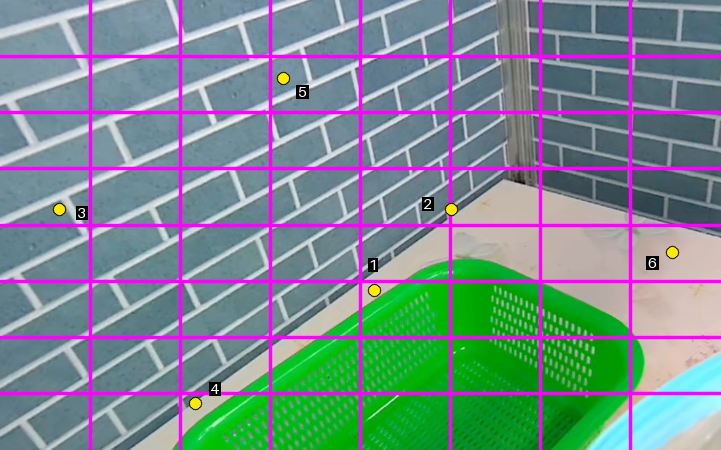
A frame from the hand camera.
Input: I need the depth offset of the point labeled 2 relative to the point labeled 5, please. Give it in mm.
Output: 230 mm
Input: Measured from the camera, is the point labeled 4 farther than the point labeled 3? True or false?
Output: true
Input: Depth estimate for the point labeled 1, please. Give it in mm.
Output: 798 mm
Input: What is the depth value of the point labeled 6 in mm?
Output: 717 mm
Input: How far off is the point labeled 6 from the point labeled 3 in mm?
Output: 692 mm
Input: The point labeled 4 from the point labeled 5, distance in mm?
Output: 353 mm
